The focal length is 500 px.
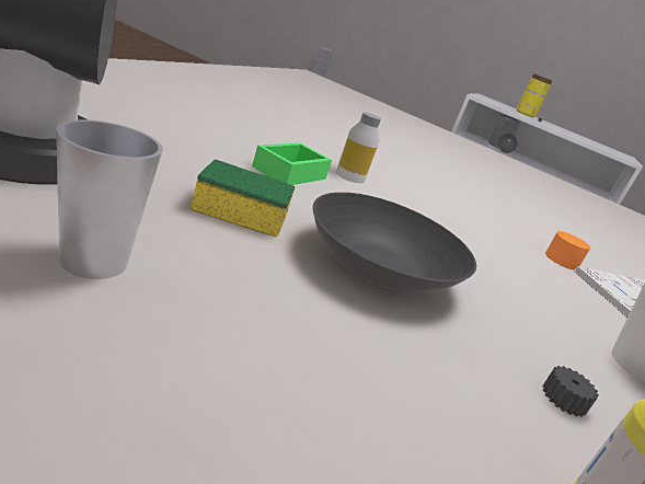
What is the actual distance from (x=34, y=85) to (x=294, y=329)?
0.316 m

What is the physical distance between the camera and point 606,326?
0.601 m

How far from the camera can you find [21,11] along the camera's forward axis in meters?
0.423

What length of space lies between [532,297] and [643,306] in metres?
0.132

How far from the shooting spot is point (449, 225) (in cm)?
75.4

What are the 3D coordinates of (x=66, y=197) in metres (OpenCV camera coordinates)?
(-0.173, -0.030, 0.356)

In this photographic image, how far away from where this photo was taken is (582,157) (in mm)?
1725

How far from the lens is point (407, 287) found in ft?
1.542

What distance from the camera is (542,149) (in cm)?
177.8

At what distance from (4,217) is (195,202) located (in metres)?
0.163

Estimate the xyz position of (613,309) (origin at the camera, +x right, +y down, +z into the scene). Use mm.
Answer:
(403, 93, 661)

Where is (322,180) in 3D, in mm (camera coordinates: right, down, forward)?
(2, -92, 750)

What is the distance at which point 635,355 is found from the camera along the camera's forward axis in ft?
1.658

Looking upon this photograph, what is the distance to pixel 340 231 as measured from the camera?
57.4 centimetres

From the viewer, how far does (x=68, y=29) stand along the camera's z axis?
43.5 cm
